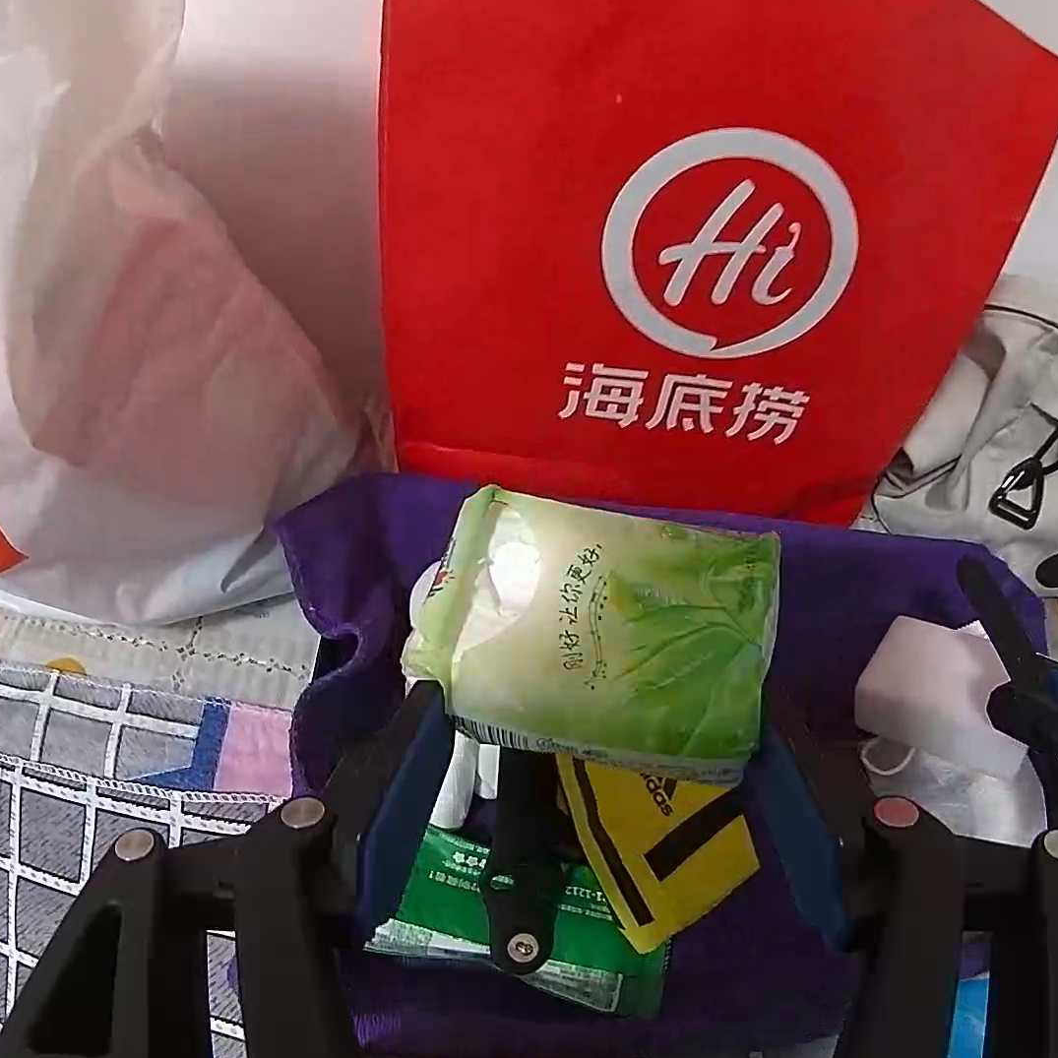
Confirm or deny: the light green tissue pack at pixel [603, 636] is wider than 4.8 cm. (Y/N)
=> Y.
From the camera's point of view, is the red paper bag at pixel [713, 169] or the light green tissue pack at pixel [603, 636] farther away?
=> The red paper bag.
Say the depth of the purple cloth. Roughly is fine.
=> 17 cm.
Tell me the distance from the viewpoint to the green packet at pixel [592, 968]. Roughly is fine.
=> 17 cm.
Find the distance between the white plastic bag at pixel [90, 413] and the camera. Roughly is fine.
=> 12 cm.
